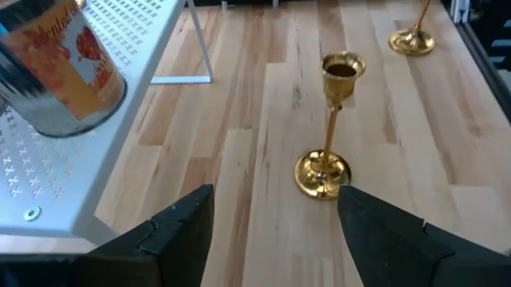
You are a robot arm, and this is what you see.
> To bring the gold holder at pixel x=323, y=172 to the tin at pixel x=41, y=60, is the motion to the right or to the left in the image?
Left.
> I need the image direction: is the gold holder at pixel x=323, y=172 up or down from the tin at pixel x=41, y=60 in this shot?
Down.
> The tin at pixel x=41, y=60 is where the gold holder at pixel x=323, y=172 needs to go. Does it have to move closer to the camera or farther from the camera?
Closer.
